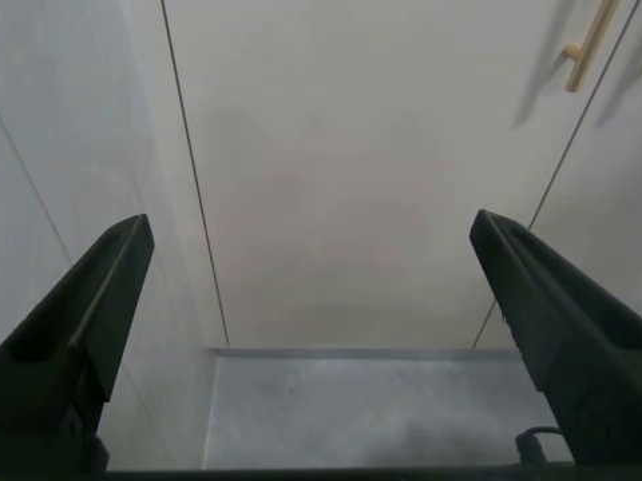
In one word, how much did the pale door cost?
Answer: Unknown
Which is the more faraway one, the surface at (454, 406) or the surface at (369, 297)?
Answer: the surface at (454, 406)
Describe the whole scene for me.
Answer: The camera looks past two dark gripper fingers, one on each side, toward plain pale cabinet-like doors. Below the doors is a grey surface, and a pale wall or panel runs along the left. The space between the fingers is empty.
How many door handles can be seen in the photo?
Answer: Just one.
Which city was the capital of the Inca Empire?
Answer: The capital of the Inca Empire was Cusco.
